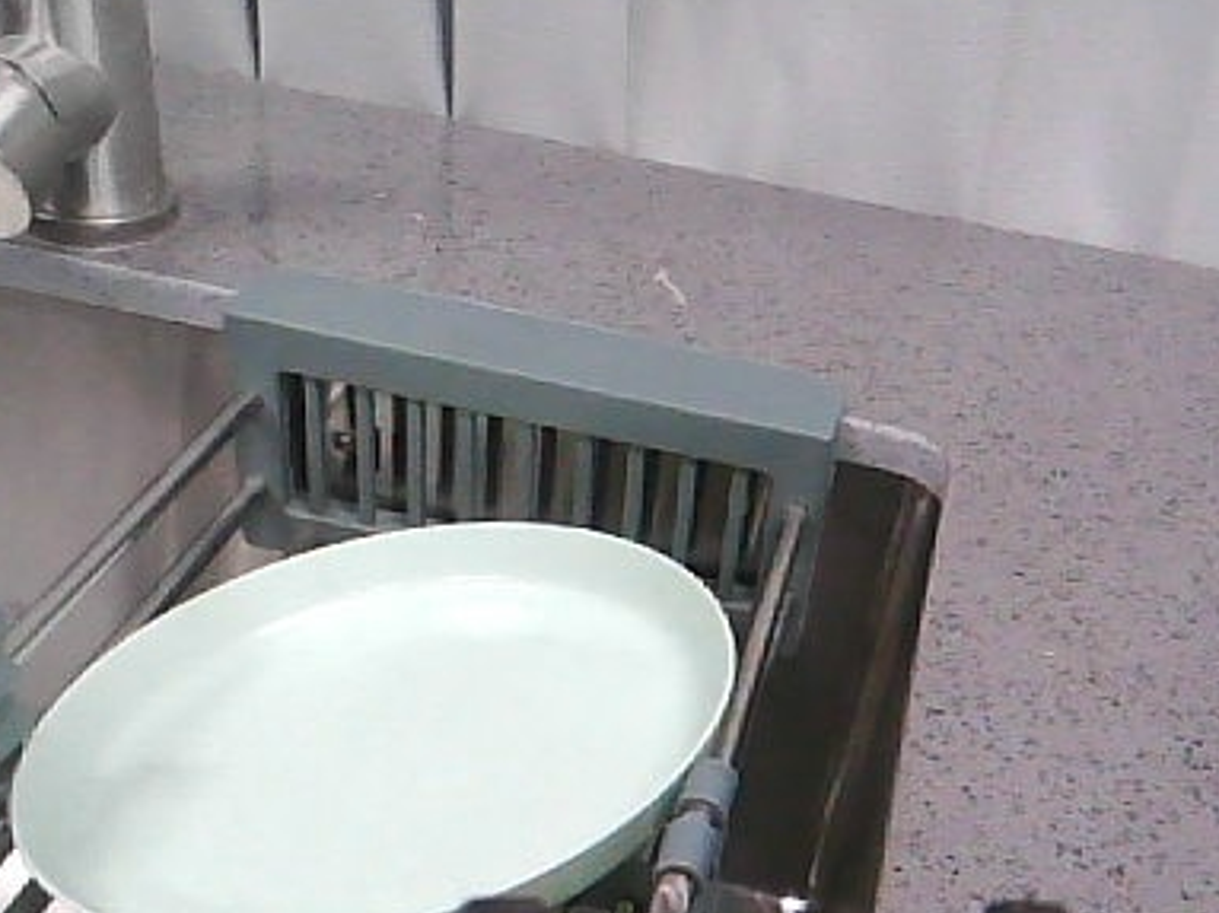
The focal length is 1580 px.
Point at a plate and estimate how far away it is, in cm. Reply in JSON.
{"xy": [402, 726], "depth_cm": 43.2}
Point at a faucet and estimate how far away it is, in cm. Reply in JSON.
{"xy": [33, 138], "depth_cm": 46.4}
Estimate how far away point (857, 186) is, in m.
0.63
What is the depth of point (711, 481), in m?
0.49
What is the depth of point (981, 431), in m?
0.49
